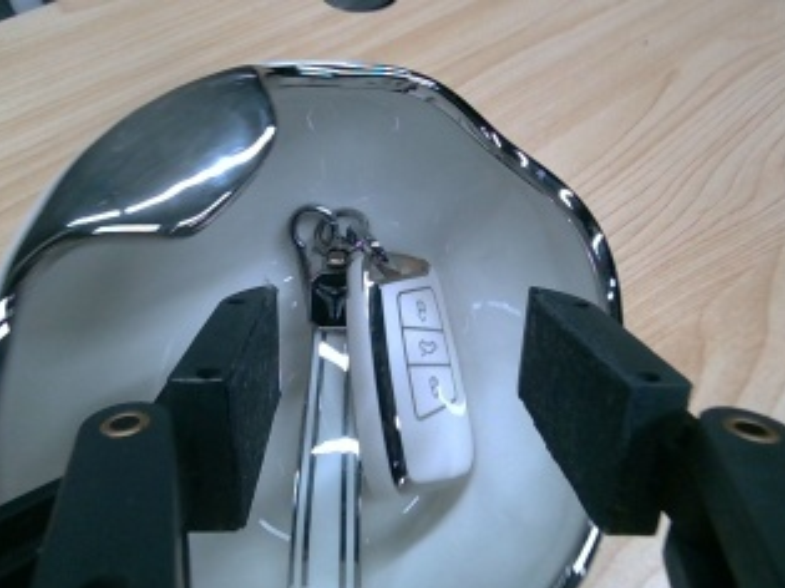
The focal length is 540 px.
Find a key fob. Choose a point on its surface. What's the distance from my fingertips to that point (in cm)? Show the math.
Where the fingertips would meet: at (395, 335), depth ≈ 11.4 cm
Key fob: at (404, 379), depth ≈ 13.7 cm
Forward = object depth - fingertip depth = 13.7 - 11.4 = 2.3 cm
Right of the fingertips ≈ 0.5 cm
Down from the fingertips ≈ 1.3 cm
Total distance = √(forward² + right² + down²) = √(2.3² + 0.5² + 1.3²) = 2.7 cm
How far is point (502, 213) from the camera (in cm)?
13.4
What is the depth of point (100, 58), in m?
0.274
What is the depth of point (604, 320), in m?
0.088
